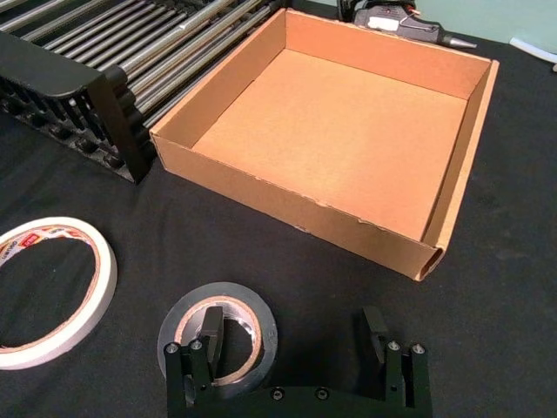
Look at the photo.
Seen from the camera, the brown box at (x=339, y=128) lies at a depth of twenty-nine centimetres.
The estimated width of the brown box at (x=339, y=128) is twenty centimetres.
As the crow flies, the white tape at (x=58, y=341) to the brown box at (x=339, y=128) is twenty-four centimetres.
